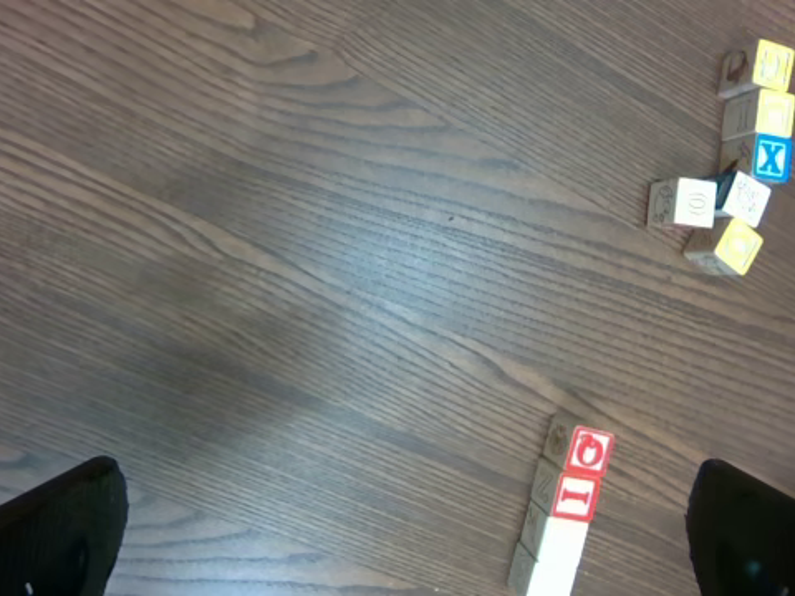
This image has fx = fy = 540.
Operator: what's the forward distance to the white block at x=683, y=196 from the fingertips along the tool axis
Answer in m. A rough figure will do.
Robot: about 0.27 meters
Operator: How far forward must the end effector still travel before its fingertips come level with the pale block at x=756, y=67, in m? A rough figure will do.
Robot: about 0.32 meters
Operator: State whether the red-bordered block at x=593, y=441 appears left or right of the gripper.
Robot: right
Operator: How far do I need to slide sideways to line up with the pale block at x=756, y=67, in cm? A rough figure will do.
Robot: right by 24 centimeters
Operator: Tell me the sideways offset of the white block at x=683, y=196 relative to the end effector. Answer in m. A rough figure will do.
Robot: right by 0.19 meters
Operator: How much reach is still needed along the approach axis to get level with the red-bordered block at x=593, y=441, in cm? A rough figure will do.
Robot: about 20 centimeters
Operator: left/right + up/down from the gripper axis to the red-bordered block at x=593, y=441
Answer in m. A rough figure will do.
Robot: right by 0.12 meters and down by 0.16 meters
